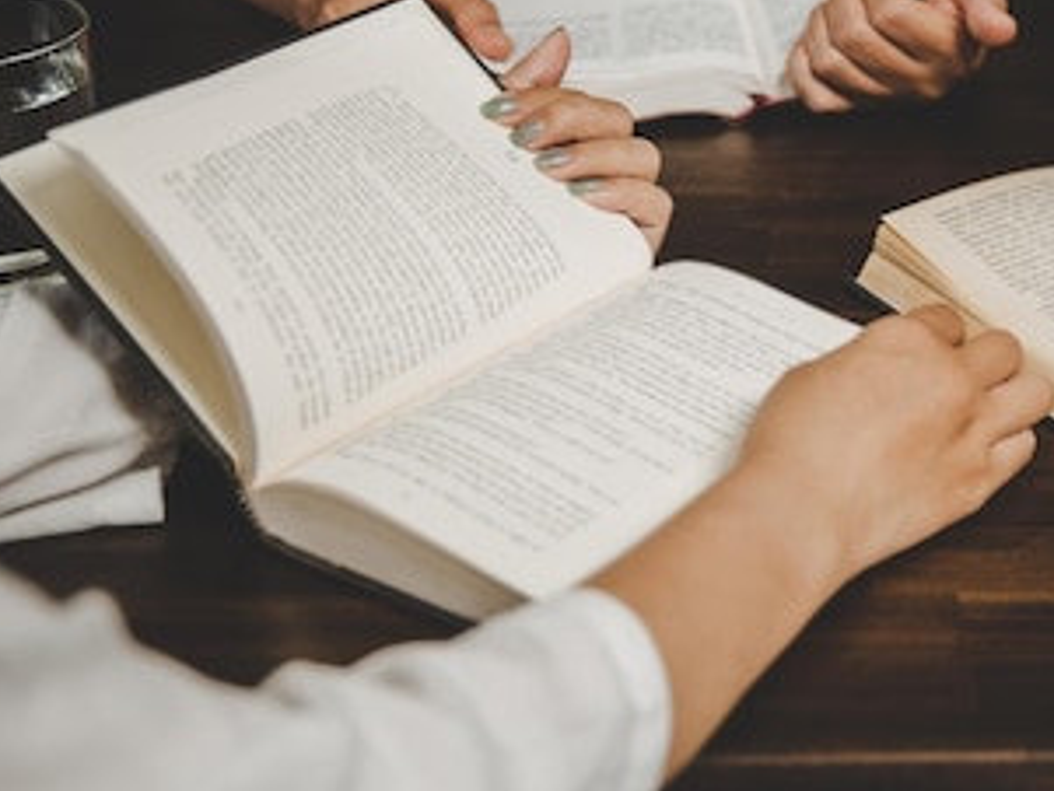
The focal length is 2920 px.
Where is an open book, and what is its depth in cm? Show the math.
Position in the image: (404, 313)
Opposite edges: (54, 131), (719, 474)
Span in the image = √((719 − 54)² + (474 − 131)²) = 748 px
Physical span ≈ 22.9 cm
Depth = focal length × physical span / span in the image = 2920 × 22.9 / 748 = 89.4 cm
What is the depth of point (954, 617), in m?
0.851
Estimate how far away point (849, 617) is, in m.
0.848
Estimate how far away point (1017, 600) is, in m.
0.859
